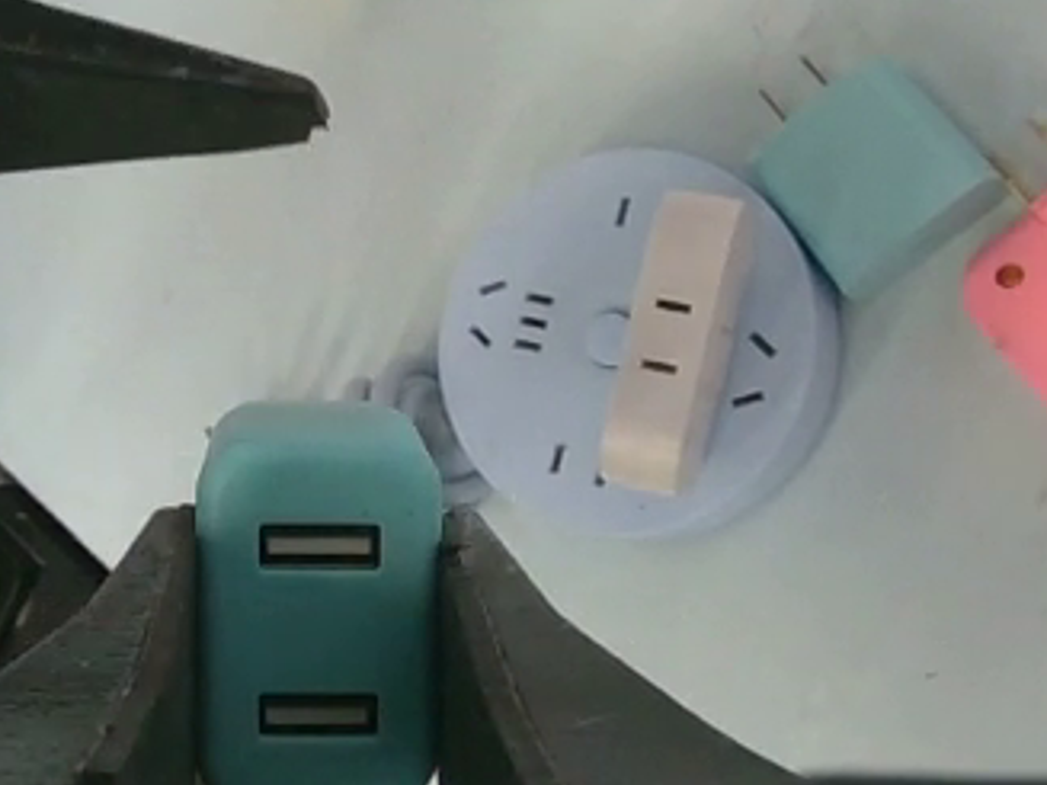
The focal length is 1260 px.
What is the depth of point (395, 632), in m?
0.132
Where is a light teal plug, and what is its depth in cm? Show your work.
Pixel: (875, 177)
Edge pixels: (813, 96), (930, 248)
Size in the image = √((930 - 813)² + (248 - 96)²) = 192 px
True size ≈ 4.5 cm
Distance from the camera = focal length · true size / size in the image = 1260 · 4.5 / 192 = 29.5 cm
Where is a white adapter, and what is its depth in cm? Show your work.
Pixel: (677, 341)
Edge pixels: (647, 488), (709, 193)
Size in the image = √((709 - 647)² + (488 - 193)²) = 301 px
True size ≈ 6.2 cm
Distance from the camera = focal length · true size / size in the image = 1260 · 6.2 / 301 = 26.0 cm
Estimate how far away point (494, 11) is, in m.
0.382
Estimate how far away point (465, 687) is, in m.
0.098
